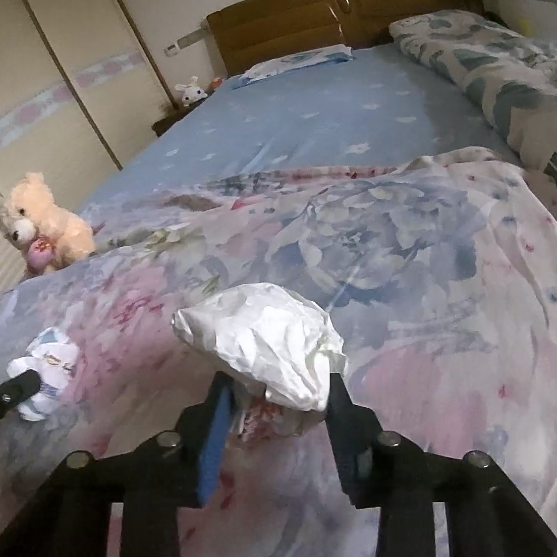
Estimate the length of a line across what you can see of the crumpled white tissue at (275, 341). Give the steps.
True size ≈ 5.1 cm
Endpoints: (211, 296), (329, 379)
Apparent size = √((329 − 211)² + (379 − 296)²) = 144 px
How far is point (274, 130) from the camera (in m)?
0.65
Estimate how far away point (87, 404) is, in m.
0.18
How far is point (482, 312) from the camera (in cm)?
12.6
